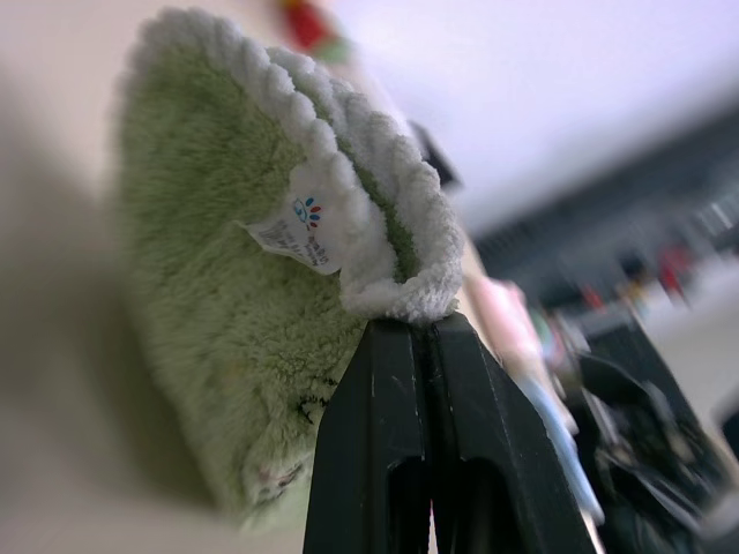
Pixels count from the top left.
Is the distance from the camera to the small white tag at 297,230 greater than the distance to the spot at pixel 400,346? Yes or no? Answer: Yes
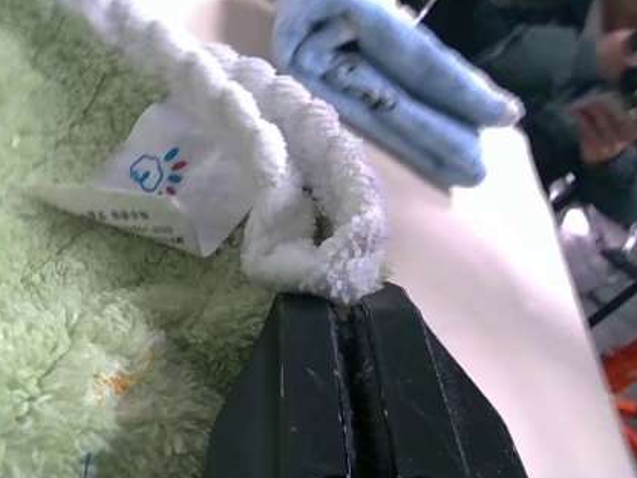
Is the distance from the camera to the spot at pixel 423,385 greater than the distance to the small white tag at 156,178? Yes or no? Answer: No
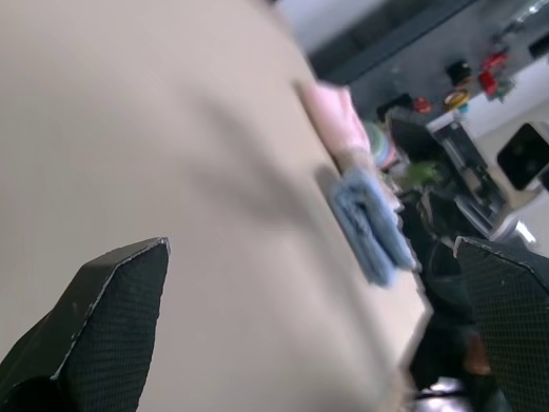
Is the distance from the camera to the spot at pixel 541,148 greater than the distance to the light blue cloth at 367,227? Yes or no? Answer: No
